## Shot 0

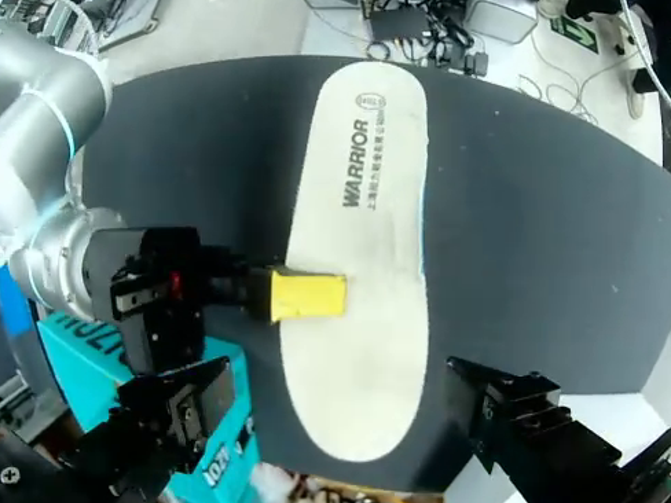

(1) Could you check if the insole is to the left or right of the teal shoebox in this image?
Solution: Right.
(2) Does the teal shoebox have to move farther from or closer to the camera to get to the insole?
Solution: Closer.
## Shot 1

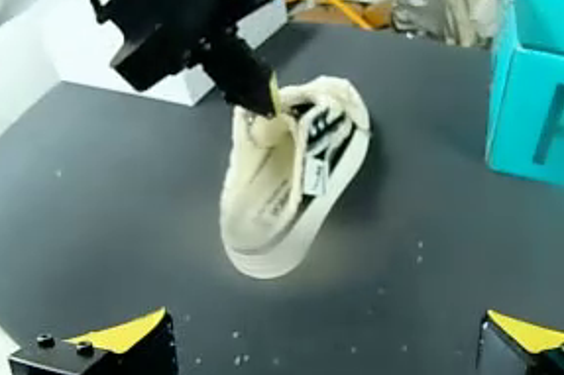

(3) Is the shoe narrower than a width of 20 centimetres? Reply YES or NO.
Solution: YES.
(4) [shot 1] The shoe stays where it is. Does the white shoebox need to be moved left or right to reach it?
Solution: Right.
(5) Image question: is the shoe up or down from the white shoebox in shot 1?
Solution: Down.
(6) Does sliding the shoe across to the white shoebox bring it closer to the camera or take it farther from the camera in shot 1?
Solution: Farther.
